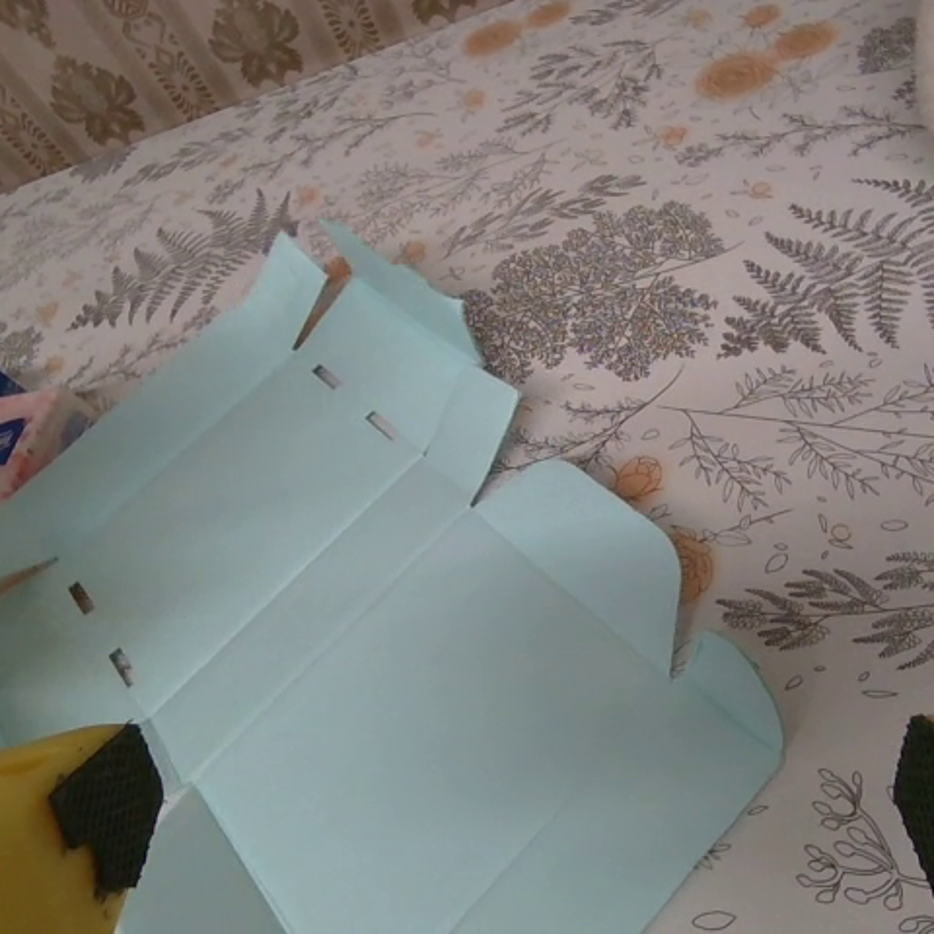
Tool tip moves 300 mm along its heading. Still short of the pale blue sheet @ <378, 643> afterwards? True or false?
=> False
Can you confirm the pale blue sheet @ <378, 643> lies to the right of the end effector? True or false?
=> False
